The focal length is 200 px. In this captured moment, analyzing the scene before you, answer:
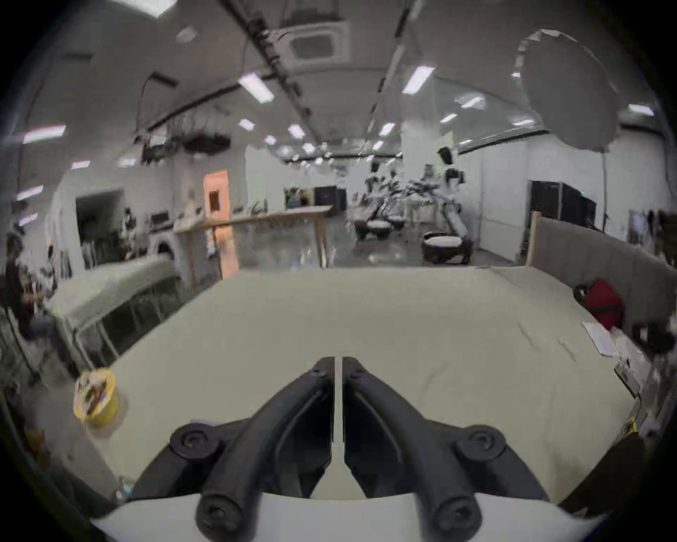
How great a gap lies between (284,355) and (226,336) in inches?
9.18

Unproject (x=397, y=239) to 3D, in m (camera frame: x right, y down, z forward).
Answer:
(1.209, -0.664, 3.964)

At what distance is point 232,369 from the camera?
0.43 metres

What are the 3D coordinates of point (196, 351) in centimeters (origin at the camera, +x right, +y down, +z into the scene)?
(-43.9, 24.7, 48.6)

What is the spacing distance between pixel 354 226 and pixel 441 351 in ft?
11.81

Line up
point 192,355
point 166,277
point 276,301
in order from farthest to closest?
1. point 166,277
2. point 276,301
3. point 192,355

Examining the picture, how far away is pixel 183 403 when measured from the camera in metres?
0.31

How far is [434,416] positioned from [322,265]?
1.75m

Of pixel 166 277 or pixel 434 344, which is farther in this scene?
pixel 166 277

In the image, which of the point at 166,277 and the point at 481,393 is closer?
the point at 481,393

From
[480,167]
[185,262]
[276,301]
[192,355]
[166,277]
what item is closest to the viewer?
[192,355]

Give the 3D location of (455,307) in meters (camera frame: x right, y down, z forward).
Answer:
(0.431, 0.131, 0.656)

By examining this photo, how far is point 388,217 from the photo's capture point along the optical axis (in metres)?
4.76

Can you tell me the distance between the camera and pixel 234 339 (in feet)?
1.82

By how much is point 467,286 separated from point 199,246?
2811 millimetres

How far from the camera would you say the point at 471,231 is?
316.6 cm

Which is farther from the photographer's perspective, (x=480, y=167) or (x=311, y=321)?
(x=480, y=167)

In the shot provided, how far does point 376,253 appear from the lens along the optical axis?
310.3cm

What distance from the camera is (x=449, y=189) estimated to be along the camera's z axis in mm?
2113

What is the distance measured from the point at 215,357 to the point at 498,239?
11.618ft

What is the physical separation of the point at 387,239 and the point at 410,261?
140.0cm

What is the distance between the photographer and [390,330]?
0.57 meters

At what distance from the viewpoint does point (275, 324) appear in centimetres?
63.3
